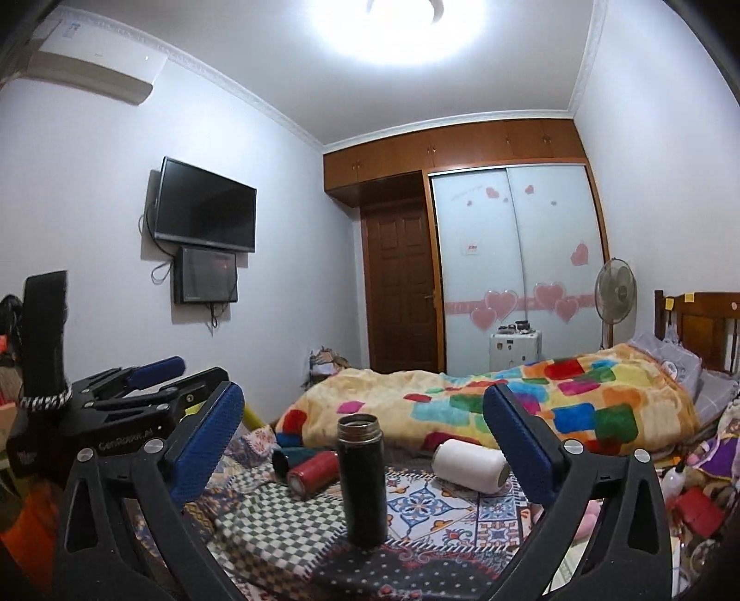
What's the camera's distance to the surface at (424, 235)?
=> 116.6 in.
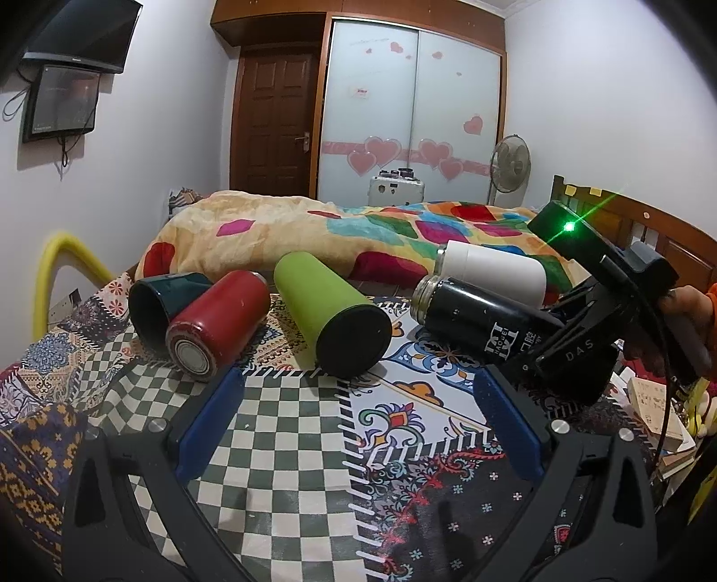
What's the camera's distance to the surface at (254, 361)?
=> 8.9 in.
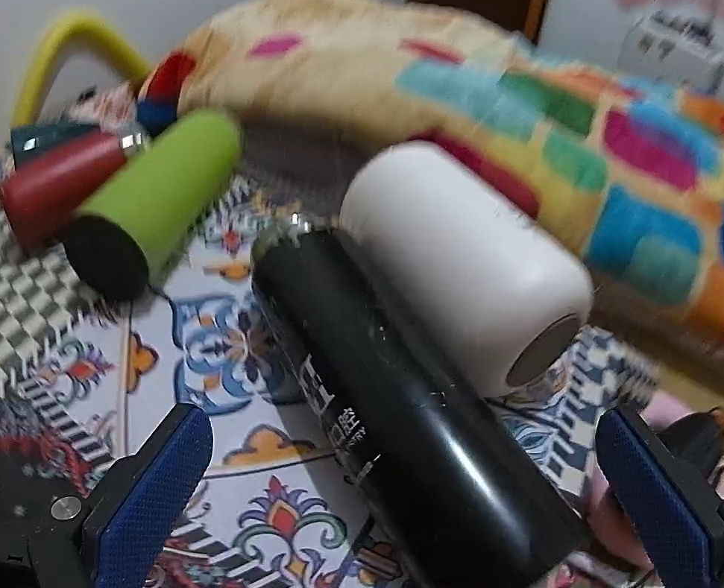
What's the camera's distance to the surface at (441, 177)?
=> 9.2 in.
